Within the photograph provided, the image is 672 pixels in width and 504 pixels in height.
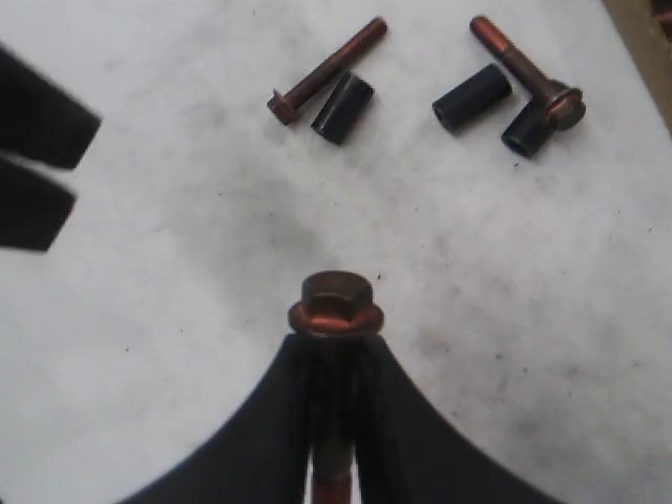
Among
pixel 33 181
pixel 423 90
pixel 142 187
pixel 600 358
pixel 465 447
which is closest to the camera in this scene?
pixel 465 447

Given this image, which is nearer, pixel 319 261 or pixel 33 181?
pixel 33 181

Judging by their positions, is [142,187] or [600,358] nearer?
[600,358]

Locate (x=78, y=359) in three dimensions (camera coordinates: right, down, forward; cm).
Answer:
(-14.6, 7.4, 29.3)

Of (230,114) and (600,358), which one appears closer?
(600,358)

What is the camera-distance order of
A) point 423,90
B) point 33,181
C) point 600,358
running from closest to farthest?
point 33,181, point 600,358, point 423,90

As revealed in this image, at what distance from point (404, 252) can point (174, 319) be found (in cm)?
13.0

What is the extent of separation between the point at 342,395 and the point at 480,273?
15.8 cm

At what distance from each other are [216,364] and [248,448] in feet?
0.701

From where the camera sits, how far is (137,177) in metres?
0.293

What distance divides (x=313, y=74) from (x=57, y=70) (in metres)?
0.162

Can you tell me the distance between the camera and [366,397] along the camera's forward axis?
9.5 cm

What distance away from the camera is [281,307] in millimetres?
269

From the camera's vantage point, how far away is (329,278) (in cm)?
11.4

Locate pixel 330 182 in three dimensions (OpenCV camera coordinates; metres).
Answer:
(-0.003, -0.025, 0.269)

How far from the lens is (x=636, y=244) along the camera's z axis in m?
0.236

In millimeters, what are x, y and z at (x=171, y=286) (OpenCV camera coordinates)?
(-91, 31, 284)

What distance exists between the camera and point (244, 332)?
0.273 metres

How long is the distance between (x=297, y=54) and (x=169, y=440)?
218mm

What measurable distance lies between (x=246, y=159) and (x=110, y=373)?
14.1 cm

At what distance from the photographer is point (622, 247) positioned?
9.33 inches

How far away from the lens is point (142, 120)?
29.4 centimetres

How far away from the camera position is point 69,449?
290 mm
